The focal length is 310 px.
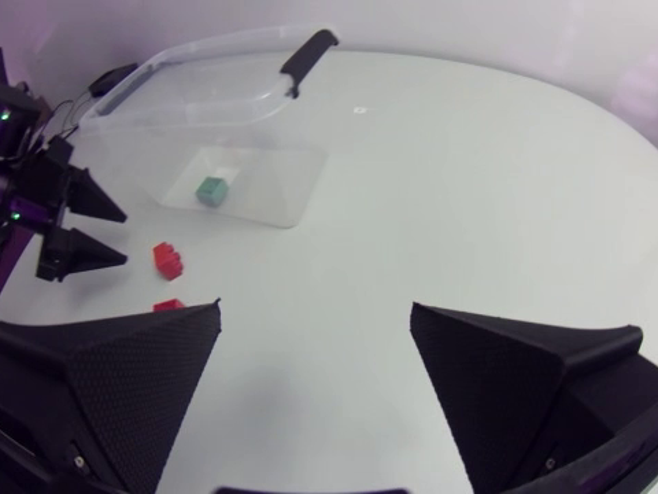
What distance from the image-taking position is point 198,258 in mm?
348

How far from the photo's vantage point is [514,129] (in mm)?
405

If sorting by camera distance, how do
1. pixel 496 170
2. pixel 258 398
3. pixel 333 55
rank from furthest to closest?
pixel 333 55, pixel 496 170, pixel 258 398

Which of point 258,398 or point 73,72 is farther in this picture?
point 73,72

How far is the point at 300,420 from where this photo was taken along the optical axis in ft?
0.780

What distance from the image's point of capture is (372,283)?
0.992ft

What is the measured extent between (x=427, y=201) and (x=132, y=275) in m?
0.380

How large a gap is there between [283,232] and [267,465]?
0.246 metres

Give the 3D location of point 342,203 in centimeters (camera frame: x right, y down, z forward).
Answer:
(1.5, -5.1, 36.4)

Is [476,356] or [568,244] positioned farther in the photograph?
[568,244]

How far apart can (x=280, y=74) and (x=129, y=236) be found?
0.333 meters

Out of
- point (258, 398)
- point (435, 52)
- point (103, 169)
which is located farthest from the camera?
point (435, 52)

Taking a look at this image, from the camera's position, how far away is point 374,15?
0.546 m

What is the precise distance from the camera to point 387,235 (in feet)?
1.085

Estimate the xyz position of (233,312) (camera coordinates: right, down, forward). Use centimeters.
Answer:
(-9.7, 6.7, 30.4)

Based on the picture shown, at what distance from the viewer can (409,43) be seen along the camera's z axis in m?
0.577

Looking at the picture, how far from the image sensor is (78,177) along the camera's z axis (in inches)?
10.30

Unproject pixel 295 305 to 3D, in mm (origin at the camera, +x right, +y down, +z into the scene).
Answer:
(-33, 57, 301)

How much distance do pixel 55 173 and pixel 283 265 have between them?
0.251 meters

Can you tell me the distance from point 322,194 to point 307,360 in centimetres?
19.9

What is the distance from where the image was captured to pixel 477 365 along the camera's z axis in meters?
0.065

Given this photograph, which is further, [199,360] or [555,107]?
[555,107]

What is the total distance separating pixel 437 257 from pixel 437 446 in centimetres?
18.5
